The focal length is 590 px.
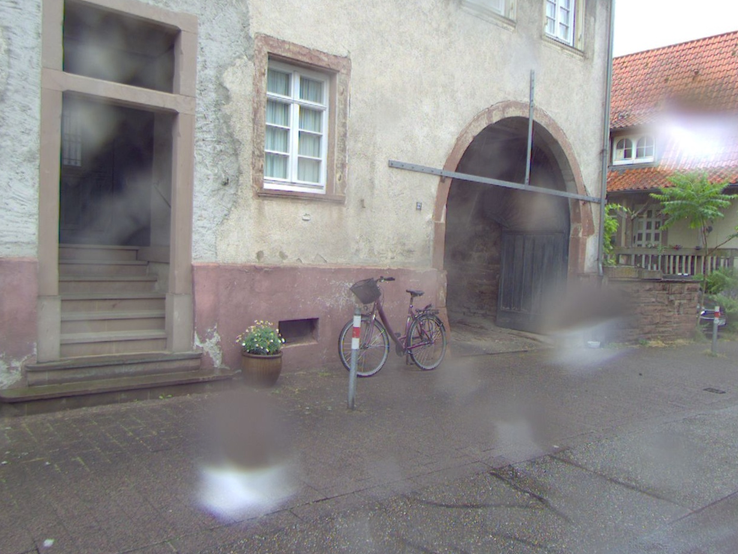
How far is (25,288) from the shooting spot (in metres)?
5.03

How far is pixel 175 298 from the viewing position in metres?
6.00

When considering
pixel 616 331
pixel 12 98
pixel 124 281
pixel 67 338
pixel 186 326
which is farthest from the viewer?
pixel 616 331

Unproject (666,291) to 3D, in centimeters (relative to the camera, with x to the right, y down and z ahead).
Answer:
(618, 29, 1286)

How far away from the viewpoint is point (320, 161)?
741 centimetres

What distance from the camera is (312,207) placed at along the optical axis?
7.11m

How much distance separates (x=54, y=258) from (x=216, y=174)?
6.82ft

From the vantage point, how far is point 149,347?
19.6 feet

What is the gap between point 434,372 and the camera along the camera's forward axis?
297 inches

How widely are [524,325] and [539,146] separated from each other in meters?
3.31

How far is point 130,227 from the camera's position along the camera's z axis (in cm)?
744

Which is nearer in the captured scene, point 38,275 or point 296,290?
point 38,275

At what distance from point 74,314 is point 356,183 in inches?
144

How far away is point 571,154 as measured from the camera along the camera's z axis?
1089cm

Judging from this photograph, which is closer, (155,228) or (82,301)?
(82,301)

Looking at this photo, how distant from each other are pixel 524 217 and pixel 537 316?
6.10ft

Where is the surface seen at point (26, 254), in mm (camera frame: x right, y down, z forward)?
(-3046, -196, 5043)

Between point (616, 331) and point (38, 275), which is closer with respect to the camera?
point (38, 275)

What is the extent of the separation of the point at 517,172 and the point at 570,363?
4513 mm

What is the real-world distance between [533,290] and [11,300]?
9.29 meters

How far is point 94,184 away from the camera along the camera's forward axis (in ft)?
23.5

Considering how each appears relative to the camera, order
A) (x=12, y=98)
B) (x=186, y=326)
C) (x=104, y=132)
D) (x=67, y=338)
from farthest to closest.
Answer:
(x=104, y=132), (x=186, y=326), (x=67, y=338), (x=12, y=98)

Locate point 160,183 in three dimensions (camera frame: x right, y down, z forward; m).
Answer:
(-2.65, -1.14, 7.29)
